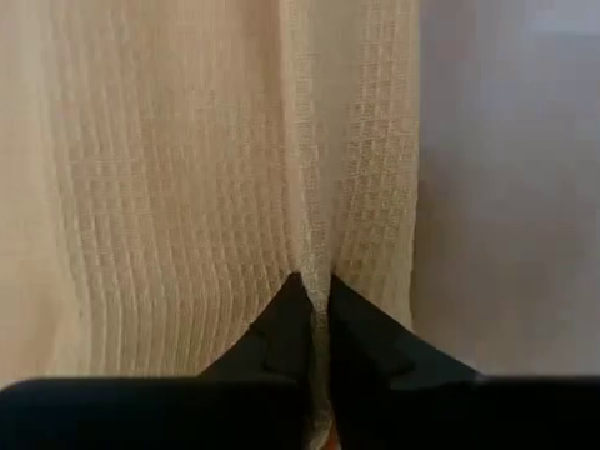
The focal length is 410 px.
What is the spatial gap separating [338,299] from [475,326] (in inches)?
2.00

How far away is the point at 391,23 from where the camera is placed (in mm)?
108

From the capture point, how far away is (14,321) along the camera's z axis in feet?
0.441

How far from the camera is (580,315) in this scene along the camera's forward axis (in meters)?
0.112

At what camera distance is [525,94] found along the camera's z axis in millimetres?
110

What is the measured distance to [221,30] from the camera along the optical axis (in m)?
0.113

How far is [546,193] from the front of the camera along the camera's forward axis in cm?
11.1

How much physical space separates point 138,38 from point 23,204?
0.217 feet

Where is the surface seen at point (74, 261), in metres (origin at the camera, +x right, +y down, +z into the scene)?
(-0.069, 0.011, 0.120)

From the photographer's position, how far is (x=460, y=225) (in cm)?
11.5

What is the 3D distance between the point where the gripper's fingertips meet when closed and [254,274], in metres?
0.021

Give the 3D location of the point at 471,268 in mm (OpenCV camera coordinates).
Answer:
(48, 12, 115)

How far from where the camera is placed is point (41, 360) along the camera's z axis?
0.132 meters

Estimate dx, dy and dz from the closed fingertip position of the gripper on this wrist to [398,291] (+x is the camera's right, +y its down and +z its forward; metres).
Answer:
(0.023, -0.001, 0.005)

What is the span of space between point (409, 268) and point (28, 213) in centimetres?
12.2

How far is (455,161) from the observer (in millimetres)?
114

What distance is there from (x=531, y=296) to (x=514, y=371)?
0.072 ft

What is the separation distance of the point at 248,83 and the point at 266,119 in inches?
0.46

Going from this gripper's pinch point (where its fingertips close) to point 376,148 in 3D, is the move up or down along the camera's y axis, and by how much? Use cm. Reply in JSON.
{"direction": "up", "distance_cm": 4.1}

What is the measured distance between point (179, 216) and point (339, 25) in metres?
0.069

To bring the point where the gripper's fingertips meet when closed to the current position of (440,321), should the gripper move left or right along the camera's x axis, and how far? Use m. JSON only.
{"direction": "right", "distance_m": 0.036}

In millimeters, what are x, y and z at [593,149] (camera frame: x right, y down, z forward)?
(76, -20, 109)
